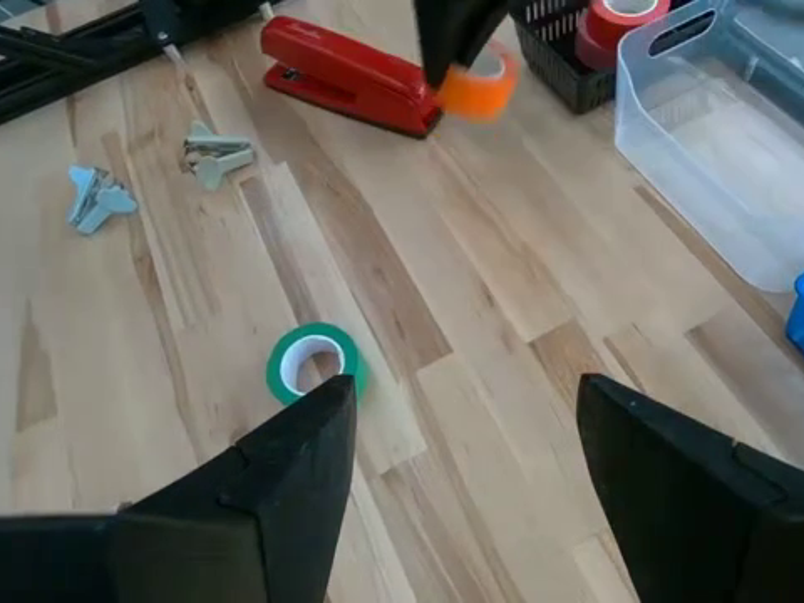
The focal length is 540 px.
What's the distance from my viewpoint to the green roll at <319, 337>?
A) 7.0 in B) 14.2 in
B
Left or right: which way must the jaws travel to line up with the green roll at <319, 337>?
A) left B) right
A
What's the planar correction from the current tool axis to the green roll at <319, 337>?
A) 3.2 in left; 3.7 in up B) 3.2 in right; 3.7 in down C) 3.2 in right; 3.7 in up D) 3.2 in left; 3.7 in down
D
